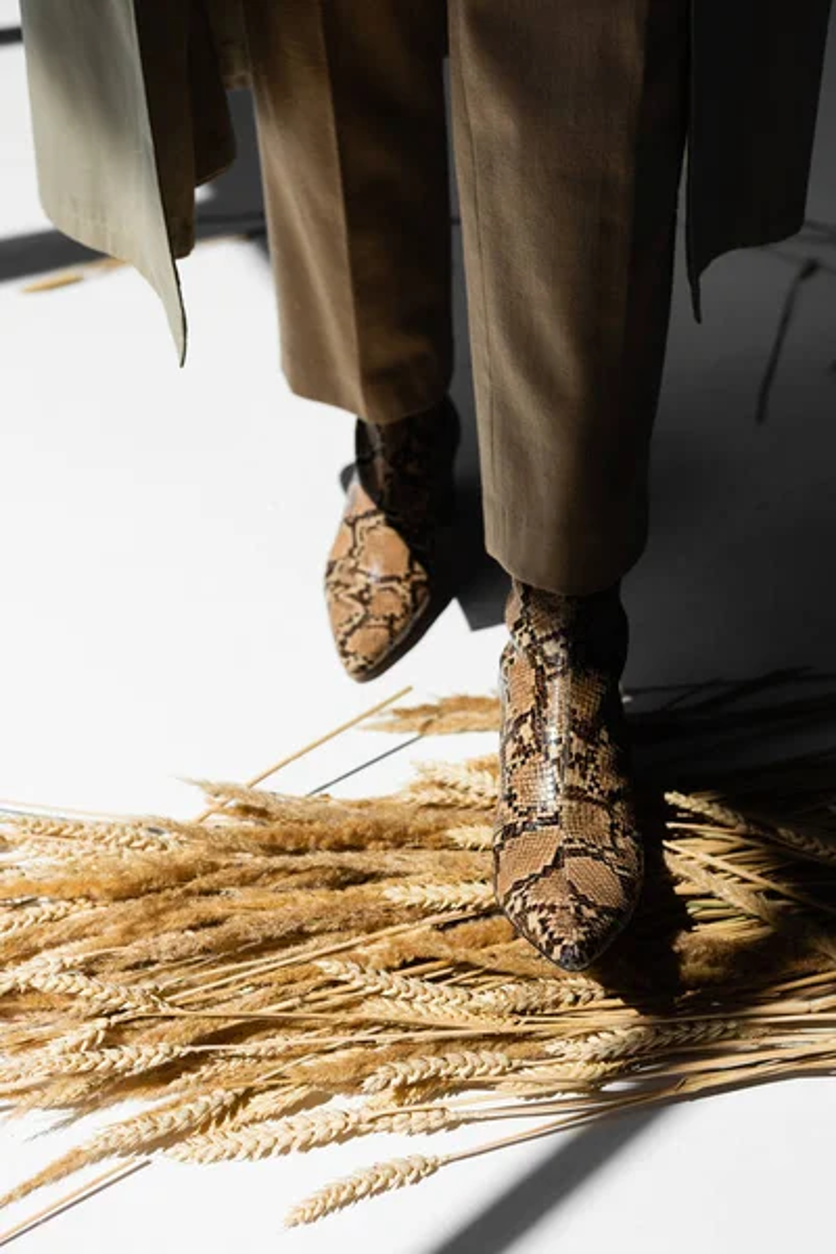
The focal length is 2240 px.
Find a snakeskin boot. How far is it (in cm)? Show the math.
Pixel: (565, 776)
Endpoints: (561, 596), (569, 968)
Size in the image = √((569 - 561)² + (968 - 596)²) = 372 px
Actual size ≈ 24.0 cm
Depth = focal length × actual size / size in the image = 2240 × 24.0 / 372 = 144.5 cm
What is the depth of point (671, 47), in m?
1.23
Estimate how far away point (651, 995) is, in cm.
138.4
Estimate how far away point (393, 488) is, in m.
1.67
